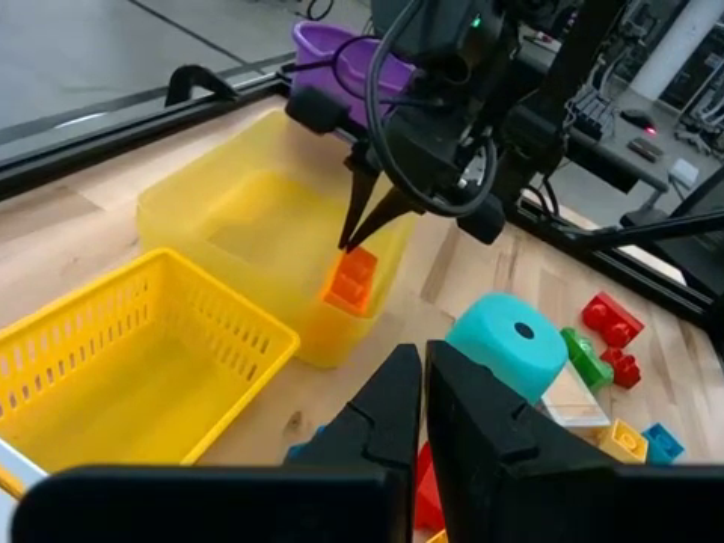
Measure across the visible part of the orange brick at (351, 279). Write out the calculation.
Physical span ≈ 3.3 cm
Opposite edges: (333, 271), (372, 288)
Span in the image = √((372 - 333)² + (288 - 271)²) = 43 px
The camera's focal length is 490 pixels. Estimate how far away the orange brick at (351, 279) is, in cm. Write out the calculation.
Depth = focal length · physical span / span in the image = 490 · 3.3 / 43 = 37.6 cm
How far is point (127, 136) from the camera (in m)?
0.470
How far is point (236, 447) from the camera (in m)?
0.300
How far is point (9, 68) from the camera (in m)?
2.162
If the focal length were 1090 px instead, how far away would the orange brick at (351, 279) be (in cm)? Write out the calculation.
Depth = focal length · physical span / span in the image = 1090 · 3.3 / 43 = 83.7 cm
